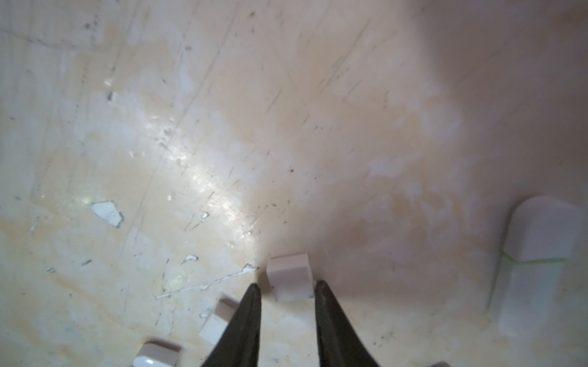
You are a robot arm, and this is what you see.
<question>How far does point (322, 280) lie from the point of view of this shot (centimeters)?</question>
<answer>9.4 cm</answer>
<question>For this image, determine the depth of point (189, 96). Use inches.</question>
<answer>2.8 in</answer>
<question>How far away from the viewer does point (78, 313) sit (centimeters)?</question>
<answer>11.3 cm</answer>
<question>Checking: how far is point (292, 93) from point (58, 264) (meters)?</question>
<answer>0.137 m</answer>
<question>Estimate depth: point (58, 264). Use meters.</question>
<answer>0.102 m</answer>
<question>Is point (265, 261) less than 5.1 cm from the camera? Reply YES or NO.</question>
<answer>NO</answer>
